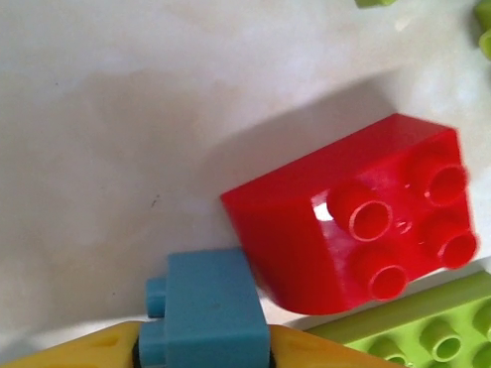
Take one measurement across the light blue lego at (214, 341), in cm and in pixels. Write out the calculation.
True size ≈ 2.5 cm
Opposite edges: (139, 341), (269, 341)
Apparent size = 269 − 139 = 130 px
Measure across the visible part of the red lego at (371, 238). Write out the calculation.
True size ≈ 3.6 cm
Opposite edges: (328, 146), (398, 295)
Apparent size = √((398 − 328)² + (295 − 146)²) = 165 px
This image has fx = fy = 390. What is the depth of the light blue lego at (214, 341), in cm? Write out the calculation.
Depth = focal length × true size ÷ apparent size = 390 × 2.5 ÷ 130 = 7.5 cm
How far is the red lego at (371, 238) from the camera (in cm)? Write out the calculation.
Depth = focal length × true size ÷ apparent size = 390 × 3.6 ÷ 165 = 8.5 cm
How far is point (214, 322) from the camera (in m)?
0.073
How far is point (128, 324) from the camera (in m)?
0.086
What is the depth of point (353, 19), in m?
0.083
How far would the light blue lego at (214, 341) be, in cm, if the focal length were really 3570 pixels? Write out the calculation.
Depth = focal length × true size ÷ apparent size = 3570 × 2.5 ÷ 130 = 68.7 cm
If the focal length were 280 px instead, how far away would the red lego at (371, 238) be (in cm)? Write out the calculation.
Depth = focal length × true size ÷ apparent size = 280 × 3.6 ÷ 165 = 6.1 cm
